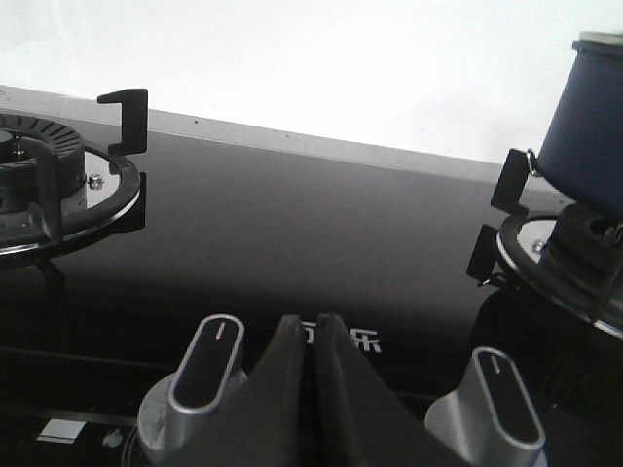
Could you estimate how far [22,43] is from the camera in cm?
51.2

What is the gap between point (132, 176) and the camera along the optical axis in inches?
13.76

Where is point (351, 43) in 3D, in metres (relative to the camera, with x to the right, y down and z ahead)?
(0.043, -0.185, 0.521)

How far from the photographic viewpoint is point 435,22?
20.28 inches

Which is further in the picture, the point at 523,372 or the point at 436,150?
the point at 436,150

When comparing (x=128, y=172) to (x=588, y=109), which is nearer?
(x=588, y=109)

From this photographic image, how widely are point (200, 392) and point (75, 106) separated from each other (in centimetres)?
45.2

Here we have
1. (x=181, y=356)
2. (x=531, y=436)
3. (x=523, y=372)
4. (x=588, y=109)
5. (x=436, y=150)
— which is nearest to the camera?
(x=531, y=436)

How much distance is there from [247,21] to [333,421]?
1.641ft

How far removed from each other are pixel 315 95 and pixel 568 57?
0.922ft

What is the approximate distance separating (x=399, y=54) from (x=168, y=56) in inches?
9.85

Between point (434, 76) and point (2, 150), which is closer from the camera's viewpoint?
point (2, 150)

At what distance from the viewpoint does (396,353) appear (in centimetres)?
23.4

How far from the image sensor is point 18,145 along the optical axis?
300 mm

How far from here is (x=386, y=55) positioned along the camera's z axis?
1.731 feet

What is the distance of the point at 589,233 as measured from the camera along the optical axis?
31.5 centimetres

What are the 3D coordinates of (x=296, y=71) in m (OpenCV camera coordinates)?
(-0.017, -0.158, 0.531)

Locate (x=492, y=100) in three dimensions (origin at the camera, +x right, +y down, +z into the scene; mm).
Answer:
(206, -130, 552)

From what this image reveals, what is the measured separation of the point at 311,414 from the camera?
0.296 feet

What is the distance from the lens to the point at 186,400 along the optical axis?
0.141 meters

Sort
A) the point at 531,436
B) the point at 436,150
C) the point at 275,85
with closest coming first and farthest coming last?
the point at 531,436
the point at 275,85
the point at 436,150

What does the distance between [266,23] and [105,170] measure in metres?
0.254

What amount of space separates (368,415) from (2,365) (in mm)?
184
